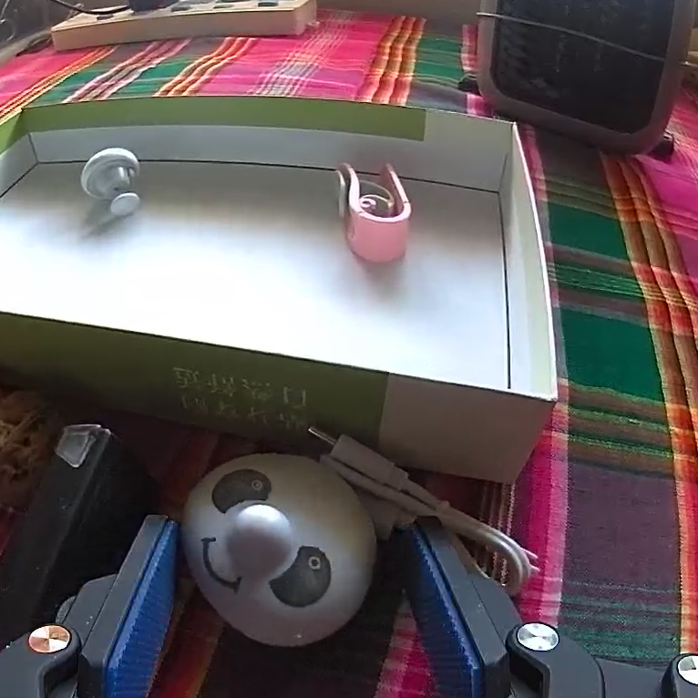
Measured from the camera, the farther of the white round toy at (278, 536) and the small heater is the small heater.
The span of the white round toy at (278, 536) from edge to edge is 4 centimetres.
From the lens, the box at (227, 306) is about 18 centimetres away.
